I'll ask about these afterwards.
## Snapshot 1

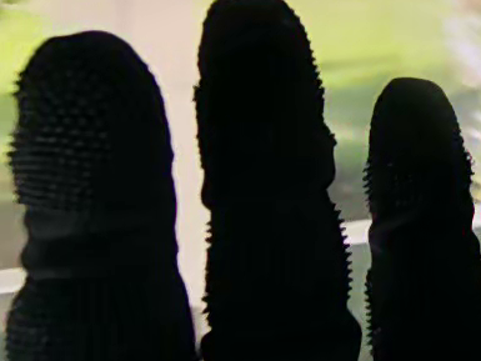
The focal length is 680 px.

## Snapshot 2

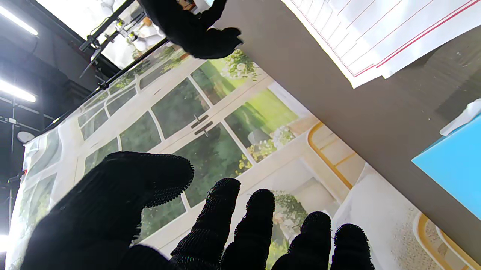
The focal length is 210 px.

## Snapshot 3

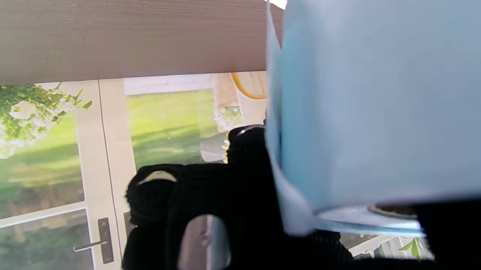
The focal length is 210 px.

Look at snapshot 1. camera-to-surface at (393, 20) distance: 42.2 centimetres
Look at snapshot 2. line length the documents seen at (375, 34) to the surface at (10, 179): 317.2 centimetres
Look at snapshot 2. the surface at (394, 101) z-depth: 26.5 centimetres
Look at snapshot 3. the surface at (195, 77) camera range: 43.4 centimetres
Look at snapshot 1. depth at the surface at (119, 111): 8.2 centimetres
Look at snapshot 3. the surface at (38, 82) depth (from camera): 33.3 centimetres
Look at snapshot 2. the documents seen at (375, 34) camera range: 20.6 centimetres
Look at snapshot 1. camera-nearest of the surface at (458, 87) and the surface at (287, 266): the surface at (287, 266)
